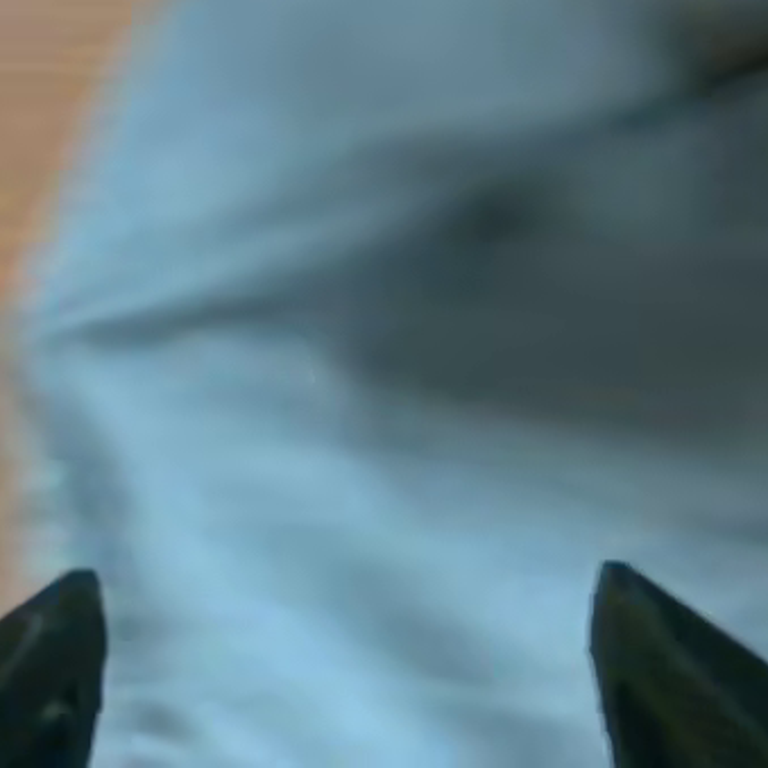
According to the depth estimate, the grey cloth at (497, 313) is 197 mm from the camera.
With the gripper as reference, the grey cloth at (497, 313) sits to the right.
